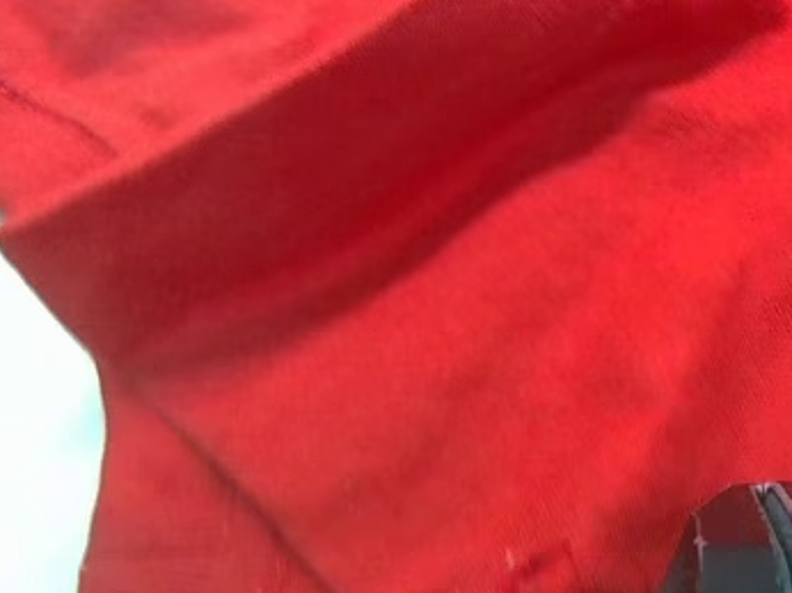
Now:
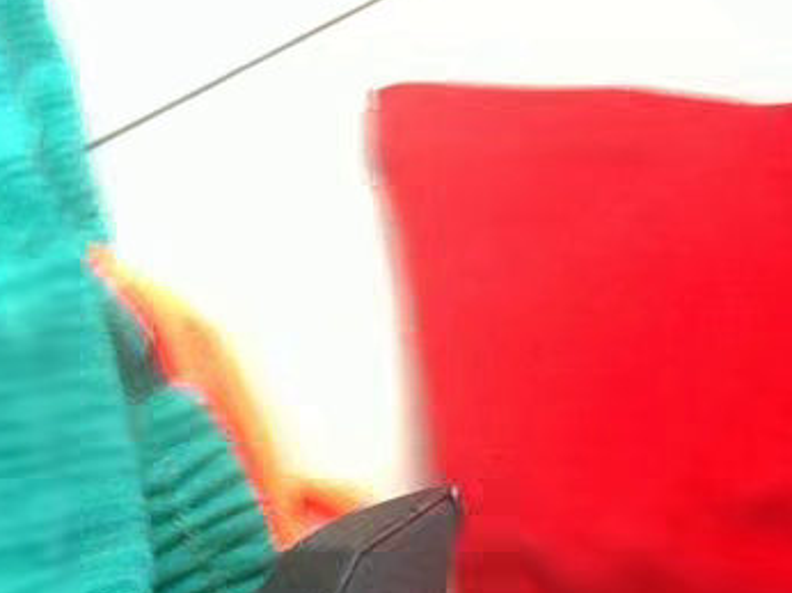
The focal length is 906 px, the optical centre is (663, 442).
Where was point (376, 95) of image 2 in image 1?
out of view
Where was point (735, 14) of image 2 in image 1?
out of view
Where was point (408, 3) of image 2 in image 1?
out of view
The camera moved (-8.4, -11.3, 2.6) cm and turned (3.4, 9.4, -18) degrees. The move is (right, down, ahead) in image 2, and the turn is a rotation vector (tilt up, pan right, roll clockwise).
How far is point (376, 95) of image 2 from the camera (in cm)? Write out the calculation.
In image 1: out of view, so can't triangulate
Depth by eye ≈ 19.0 cm
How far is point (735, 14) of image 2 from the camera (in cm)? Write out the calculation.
In image 1: out of view, so can't triangulate
Depth by eye ≈ 23.4 cm
